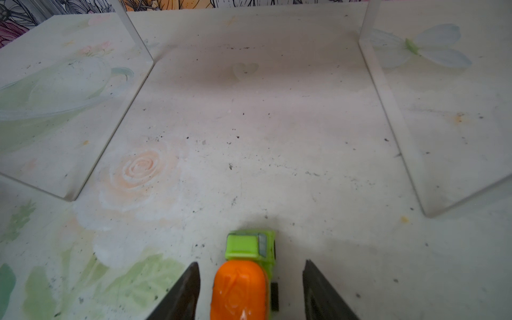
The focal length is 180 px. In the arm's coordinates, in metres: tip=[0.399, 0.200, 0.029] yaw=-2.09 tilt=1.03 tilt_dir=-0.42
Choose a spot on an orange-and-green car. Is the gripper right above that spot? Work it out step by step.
Orange-and-green car: pixel (240, 288)
Going straight down, the gripper lands at: (249, 271)
Gap right in the picture ~ -0.001 m
Gap up in the picture ~ -0.008 m
Picture right, in the arm's axes = (cos(yaw), sin(yaw)) = (cos(-2.09), sin(-2.09)) = (-0.496, -0.868)
Picture up, in the arm's axes = (-sin(yaw), cos(yaw)) = (0.868, -0.496)
Move = gap right * picture right + gap up * picture up = -0.001 * (-0.496, -0.868) + (-0.008) * (0.868, -0.496) = (-0.006, 0.005) m
Target = tip + move = (0.399, 0.200) + (-0.006, 0.005) = (0.393, 0.205) m
Distance to move = sqrt((-0.006)**2 + 0.005**2) = 0.008 m
Lined up (within 0.02 m)? 0.008 < 0.02, so yes
